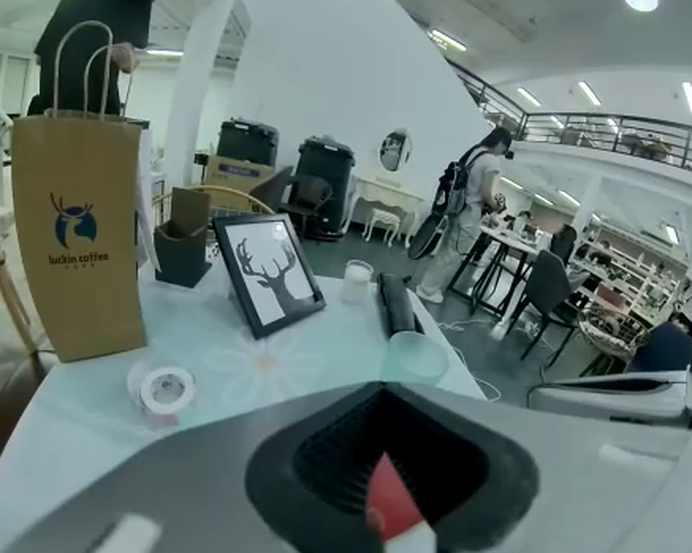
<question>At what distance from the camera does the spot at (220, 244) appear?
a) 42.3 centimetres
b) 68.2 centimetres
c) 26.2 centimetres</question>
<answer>c) 26.2 centimetres</answer>
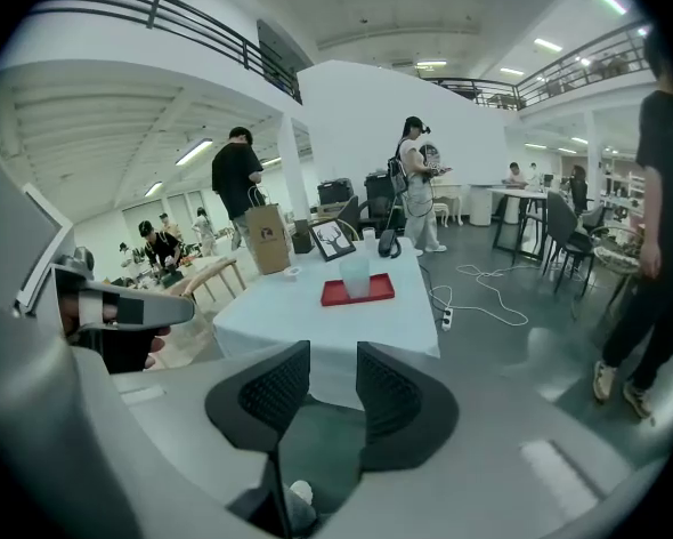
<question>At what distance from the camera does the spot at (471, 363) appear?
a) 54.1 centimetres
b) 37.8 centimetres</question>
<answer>a) 54.1 centimetres</answer>
